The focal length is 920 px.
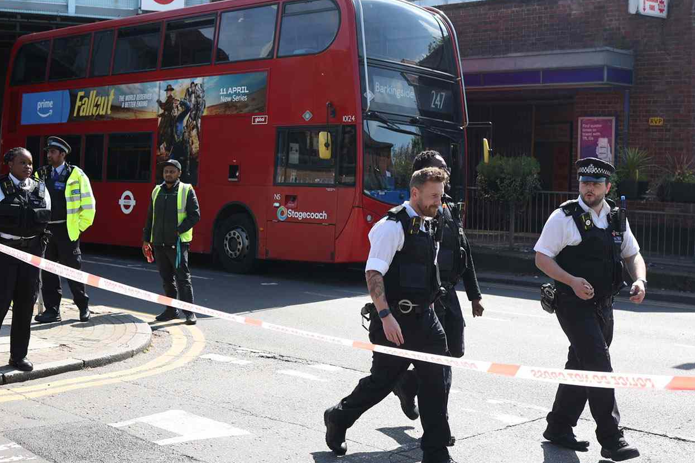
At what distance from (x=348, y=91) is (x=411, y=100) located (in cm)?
118

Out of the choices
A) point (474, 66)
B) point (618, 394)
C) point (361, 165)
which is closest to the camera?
point (618, 394)

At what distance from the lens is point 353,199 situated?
13.4 m

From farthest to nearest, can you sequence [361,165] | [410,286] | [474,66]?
[474,66] > [361,165] > [410,286]

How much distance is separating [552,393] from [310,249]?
24.4ft

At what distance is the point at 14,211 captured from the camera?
7.19 metres

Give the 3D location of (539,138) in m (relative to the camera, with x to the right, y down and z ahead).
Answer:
(4.51, -2.18, 21.53)

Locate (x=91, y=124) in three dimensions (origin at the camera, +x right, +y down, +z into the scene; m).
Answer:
(-4.85, -2.02, 17.48)

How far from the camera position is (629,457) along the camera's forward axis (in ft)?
17.2

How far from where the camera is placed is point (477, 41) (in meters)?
21.7

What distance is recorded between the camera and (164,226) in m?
10.2

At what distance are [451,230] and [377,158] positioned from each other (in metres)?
8.16

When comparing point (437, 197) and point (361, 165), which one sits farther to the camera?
point (361, 165)

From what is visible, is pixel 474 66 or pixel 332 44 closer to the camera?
pixel 332 44

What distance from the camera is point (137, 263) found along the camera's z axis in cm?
1666

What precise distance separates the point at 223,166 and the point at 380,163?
3.09 m

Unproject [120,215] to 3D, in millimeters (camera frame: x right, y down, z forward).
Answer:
(-4214, -295, 17148)

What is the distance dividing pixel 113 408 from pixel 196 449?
47.5 inches

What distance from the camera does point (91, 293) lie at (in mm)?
12428

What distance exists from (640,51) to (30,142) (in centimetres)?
1273

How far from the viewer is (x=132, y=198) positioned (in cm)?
1693

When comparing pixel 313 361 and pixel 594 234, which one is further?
pixel 313 361

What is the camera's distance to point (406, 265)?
5185 millimetres
